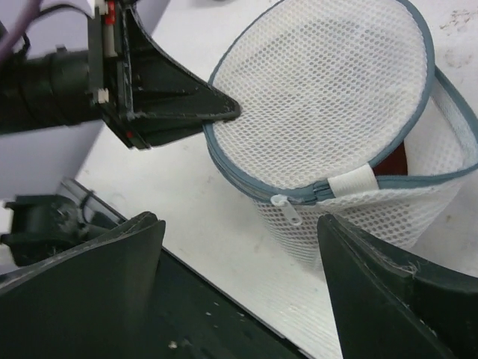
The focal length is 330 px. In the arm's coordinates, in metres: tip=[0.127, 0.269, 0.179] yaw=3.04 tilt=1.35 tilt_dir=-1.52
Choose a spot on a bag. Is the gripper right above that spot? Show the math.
Bag: pixel (354, 142)
Spot straight below the gripper: (355, 271)
Gap right in the image ≈ 0.045 m
Gap up in the image ≈ 0.050 m
Image right, in the arm's axes = (cos(yaw), sin(yaw)) = (cos(3.04), sin(3.04)) = (-0.995, 0.101)
Image up, in the arm's axes = (-sin(yaw), cos(yaw)) = (-0.101, -0.995)
Move = gap right · image right + gap up · image up = 0.045 · (-0.995, 0.101) + 0.050 · (-0.101, -0.995) = (-0.050, -0.045) m
Goal = tip + move = (0.127, 0.269) + (-0.050, -0.045) = (0.077, 0.224) m
Distance to move = √((-0.050)² + (-0.045)²) = 0.067 m
Lined up (within 0.02 m)? 0.067 ≥ 0.02, so no
